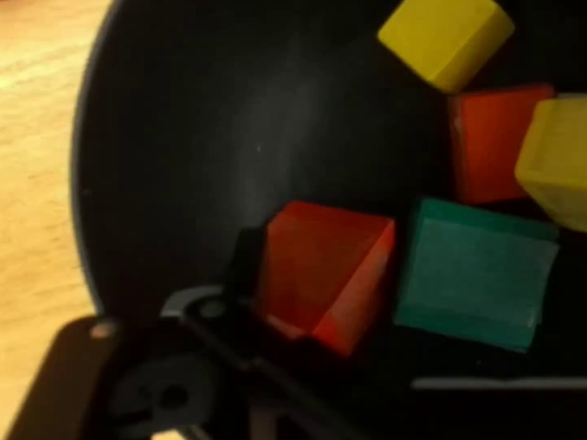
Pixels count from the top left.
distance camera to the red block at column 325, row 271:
162 millimeters.
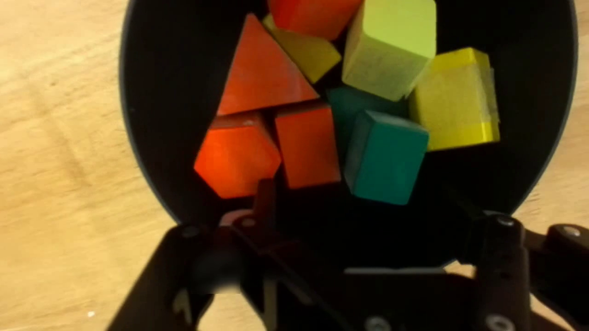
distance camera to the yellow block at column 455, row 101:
140 millimeters.
